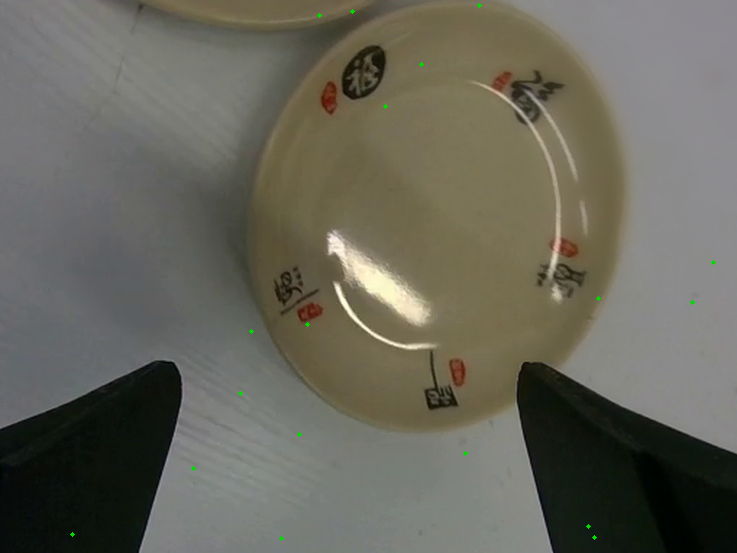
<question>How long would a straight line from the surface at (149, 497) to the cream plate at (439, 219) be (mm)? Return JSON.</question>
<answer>{"result_mm": 132}</answer>
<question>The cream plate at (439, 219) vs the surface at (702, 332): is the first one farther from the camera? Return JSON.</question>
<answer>{"result": false}</answer>
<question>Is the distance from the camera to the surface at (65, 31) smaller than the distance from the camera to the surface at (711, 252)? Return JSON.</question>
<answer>{"result": true}</answer>
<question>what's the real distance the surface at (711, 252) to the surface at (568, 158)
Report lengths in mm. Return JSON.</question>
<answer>{"result_mm": 108}</answer>
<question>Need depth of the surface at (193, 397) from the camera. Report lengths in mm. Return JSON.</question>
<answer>{"result_mm": 191}</answer>
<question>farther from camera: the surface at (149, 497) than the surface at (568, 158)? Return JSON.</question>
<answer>{"result": false}</answer>
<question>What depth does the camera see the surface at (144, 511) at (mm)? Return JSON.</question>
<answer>{"result_mm": 125}</answer>
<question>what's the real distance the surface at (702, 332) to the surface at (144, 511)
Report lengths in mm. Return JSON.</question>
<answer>{"result_mm": 272}</answer>
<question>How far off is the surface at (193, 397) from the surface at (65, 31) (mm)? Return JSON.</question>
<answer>{"result_mm": 116}</answer>
